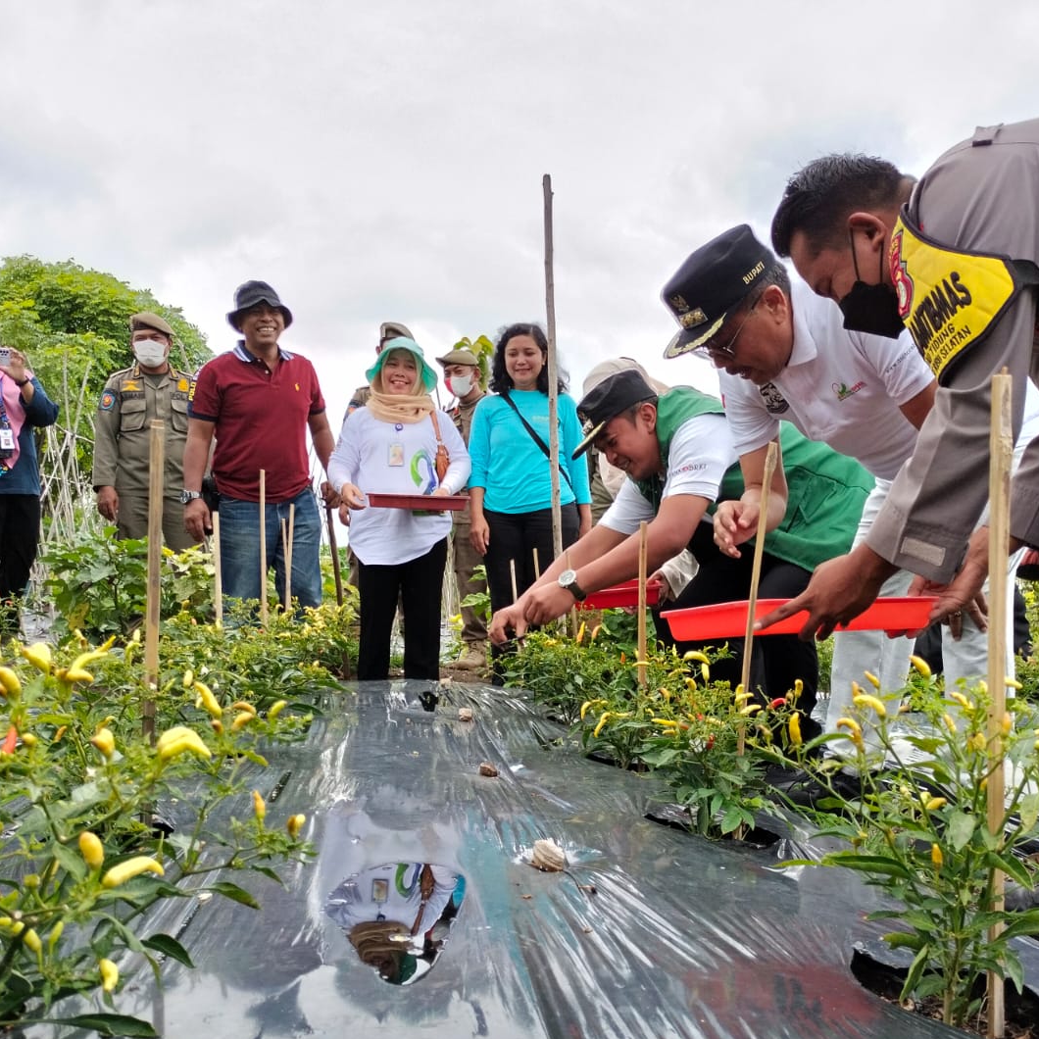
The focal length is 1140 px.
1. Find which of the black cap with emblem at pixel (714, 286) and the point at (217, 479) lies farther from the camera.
The point at (217, 479)
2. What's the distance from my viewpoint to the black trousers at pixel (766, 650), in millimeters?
Roughly 2544 millimeters
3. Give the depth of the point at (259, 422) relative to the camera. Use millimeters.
Roughly 3609 millimeters
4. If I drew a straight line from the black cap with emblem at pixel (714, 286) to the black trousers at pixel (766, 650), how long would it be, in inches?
Roughly 33.7 inches
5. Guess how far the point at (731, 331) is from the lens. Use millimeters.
Roughly 2106 millimeters
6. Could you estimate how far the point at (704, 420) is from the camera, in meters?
Roughly 2.560 meters
